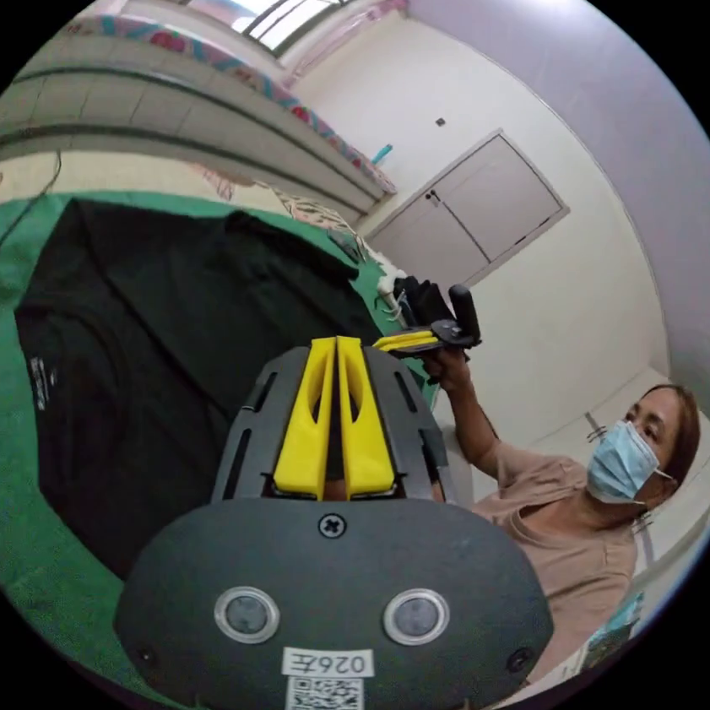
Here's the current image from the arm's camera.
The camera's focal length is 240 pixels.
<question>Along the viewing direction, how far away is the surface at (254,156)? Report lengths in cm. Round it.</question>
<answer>103cm</answer>
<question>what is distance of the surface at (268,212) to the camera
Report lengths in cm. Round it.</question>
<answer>65cm</answer>
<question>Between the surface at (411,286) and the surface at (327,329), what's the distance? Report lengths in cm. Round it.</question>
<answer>71cm</answer>
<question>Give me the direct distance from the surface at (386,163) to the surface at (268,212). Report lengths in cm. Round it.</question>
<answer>270cm</answer>
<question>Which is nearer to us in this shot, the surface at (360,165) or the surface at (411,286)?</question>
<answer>the surface at (411,286)</answer>
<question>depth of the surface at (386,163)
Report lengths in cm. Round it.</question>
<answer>239cm</answer>
